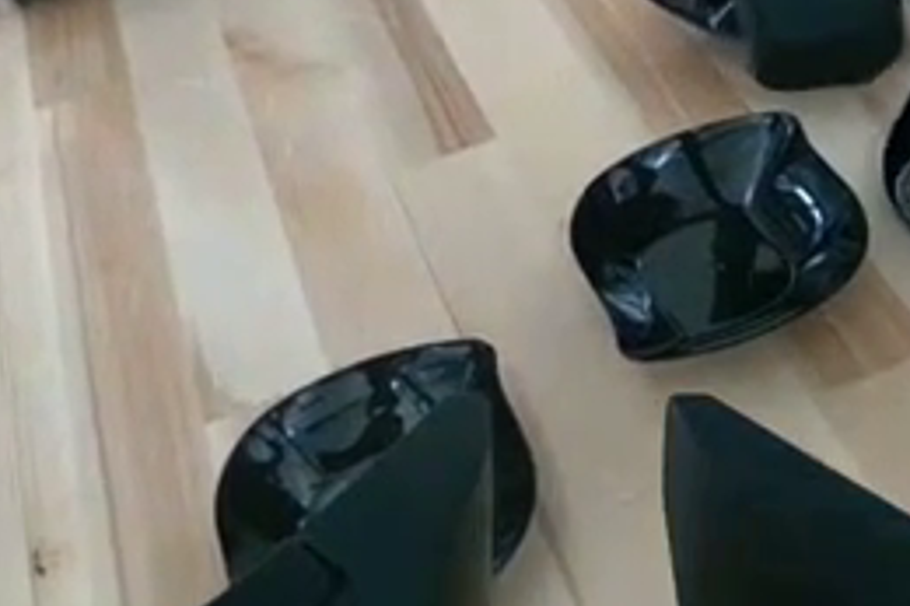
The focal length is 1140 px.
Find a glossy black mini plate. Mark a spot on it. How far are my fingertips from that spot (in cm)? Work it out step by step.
Where the fingertips would meet: pixel (585, 455), depth ≈ 11.0 cm
Glossy black mini plate: pixel (719, 222), depth ≈ 36.1 cm
Ahead = object depth - fingertip depth = 36.1 - 11.0 = 25.1 cm
Right of the fingertips ≈ 6.6 cm
Down from the fingertips ≈ -3.0 cm
Total distance = sqrt(ahead^2 + right^2 + down^2) = sqrt(25.1^2 + 6.6^2 + (-3.0)^2) = 26.1 cm
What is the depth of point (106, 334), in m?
0.40
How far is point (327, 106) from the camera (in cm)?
46.4
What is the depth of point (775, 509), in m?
0.08
